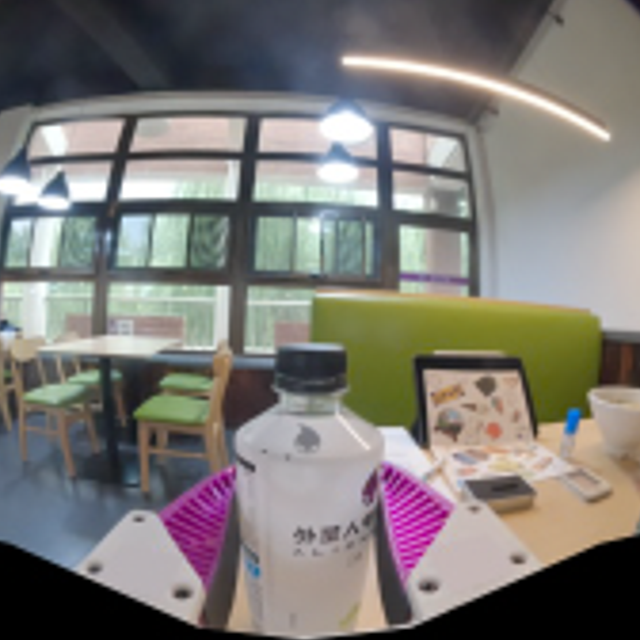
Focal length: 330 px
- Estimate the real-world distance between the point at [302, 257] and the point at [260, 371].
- Around 1.09 metres.
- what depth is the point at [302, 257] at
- Around 2.97 metres.
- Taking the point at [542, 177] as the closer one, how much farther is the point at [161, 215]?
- Around 0.77 metres.
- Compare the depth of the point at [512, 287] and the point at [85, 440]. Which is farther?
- The point at [512, 287].
